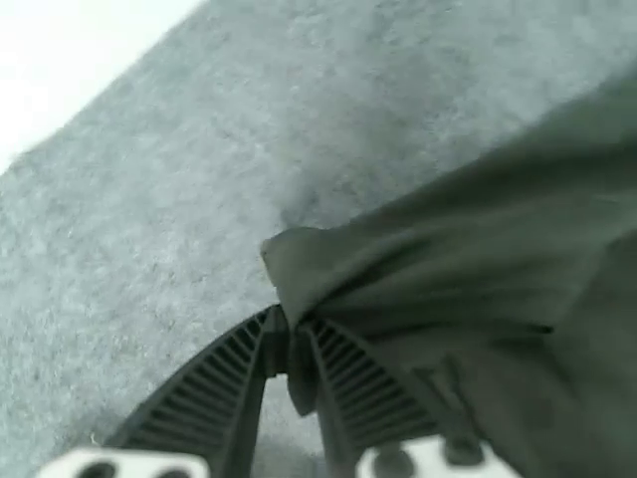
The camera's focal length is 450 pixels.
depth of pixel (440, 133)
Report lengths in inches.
8.9 in.

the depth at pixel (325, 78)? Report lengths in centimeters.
24.6 cm.

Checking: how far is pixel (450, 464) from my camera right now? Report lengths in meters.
0.073 m.

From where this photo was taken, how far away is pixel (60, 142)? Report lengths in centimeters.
29.1 cm.

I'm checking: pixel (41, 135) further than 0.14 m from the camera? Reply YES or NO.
YES.

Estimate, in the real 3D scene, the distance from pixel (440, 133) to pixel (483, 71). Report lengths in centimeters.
3.6 cm.

